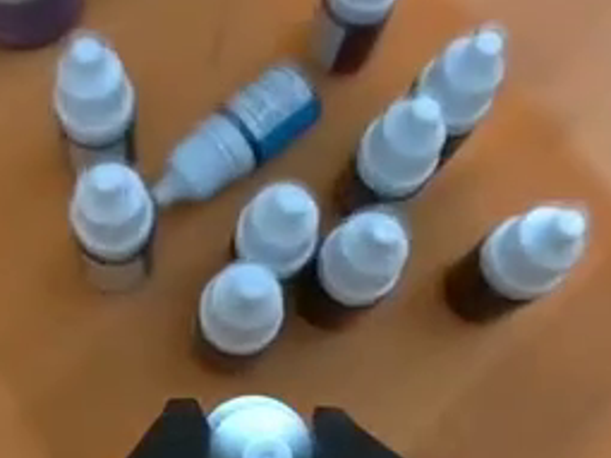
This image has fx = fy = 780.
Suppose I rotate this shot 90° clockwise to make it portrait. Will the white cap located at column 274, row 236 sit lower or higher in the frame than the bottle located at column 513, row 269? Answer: higher
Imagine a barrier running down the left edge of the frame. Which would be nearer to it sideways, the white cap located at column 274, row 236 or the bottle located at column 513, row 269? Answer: the white cap
